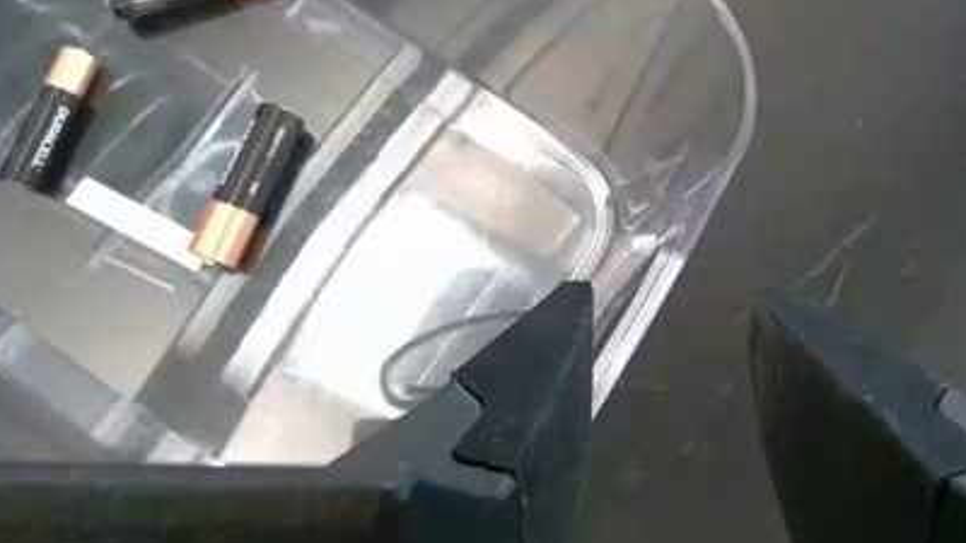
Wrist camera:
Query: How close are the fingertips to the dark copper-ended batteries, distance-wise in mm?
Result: 163 millimetres.
